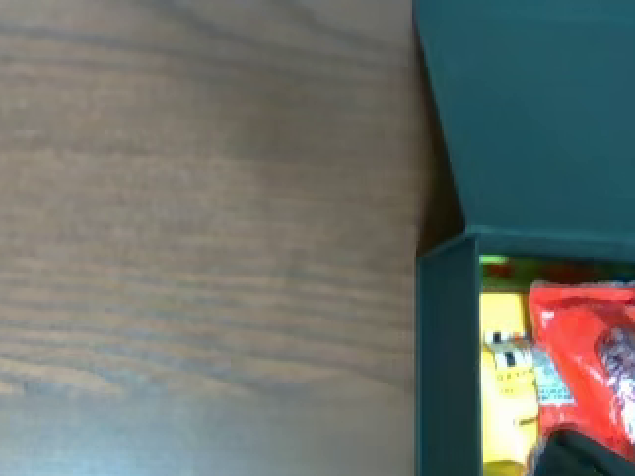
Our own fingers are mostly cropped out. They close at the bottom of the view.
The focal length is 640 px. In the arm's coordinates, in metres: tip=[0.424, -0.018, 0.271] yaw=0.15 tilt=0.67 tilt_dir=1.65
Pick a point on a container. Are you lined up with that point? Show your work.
Container: at (586, 76)
Where the gripper would land if lowered straight down: (207, 397)
Error right in the image ~ 0.225 m
Error up in the image ~ 0.190 m
Image right, in the arm's axes = (cos(yaw), sin(yaw)) = (cos(0.15), sin(0.15)) = (0.989, 0.149)
Image up, in the arm's axes = (-sin(yaw), cos(yaw)) = (-0.149, 0.989)
Move = error right * image right + error up * image up = 0.225 * (0.989, 0.149) + 0.190 * (-0.149, 0.989) = (0.194, 0.221) m
Target = tip + move = (0.424, -0.018) + (0.194, 0.221) = (0.618, 0.203) m
Distance to move = sqrt(0.194**2 + 0.221**2) = 0.294 m
Lined up (within 0.02 m)? 0.294 >= 0.02, so no
